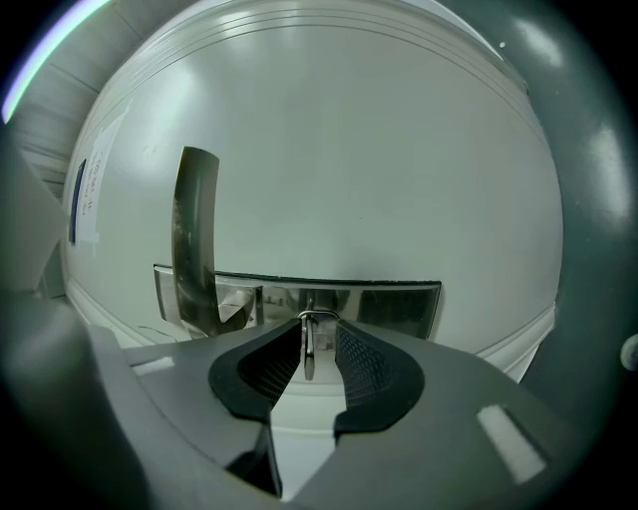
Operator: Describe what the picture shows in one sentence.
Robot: A gripper with black ridged finger pads is in front of a pale door that has a shiny metal lever handle and plate, with a small metal piece visible between the fingers.
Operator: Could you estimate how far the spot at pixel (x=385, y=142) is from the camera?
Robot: 11.5 centimeters
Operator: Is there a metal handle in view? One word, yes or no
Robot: Yes
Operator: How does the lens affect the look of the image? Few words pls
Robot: Strong fisheye distortion, dark corners
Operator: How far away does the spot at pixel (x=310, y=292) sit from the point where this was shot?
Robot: 12.3 centimeters
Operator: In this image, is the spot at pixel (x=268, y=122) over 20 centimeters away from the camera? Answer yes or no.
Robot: no
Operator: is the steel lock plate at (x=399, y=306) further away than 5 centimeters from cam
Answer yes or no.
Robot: yes
